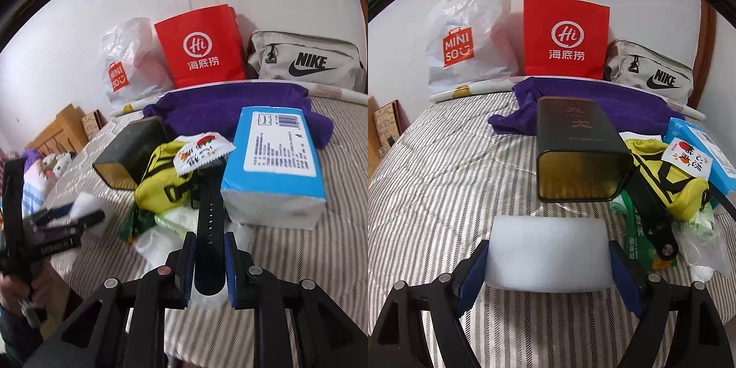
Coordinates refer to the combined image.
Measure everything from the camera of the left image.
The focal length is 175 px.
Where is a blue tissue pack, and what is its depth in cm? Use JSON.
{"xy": [277, 158], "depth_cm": 14.6}
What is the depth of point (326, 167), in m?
0.201
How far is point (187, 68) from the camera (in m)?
0.437
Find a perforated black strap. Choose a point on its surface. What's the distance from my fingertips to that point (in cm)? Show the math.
Where the fingertips would meet: pixel (211, 241), depth ~ 12.9 cm
Perforated black strap: pixel (210, 226), depth ~ 13.1 cm
Forward = object depth - fingertip depth = 13.1 - 12.9 = 0.2 cm
Right of the fingertips ~ 0.0 cm
Down from the fingertips ~ -1.1 cm
Straight-line distance = sqrt(forward**2 + right**2 + down**2) = sqrt(0.2**2 + 0.0**2 + (-1.1)**2) = 1.1 cm
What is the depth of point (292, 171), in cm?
13.3
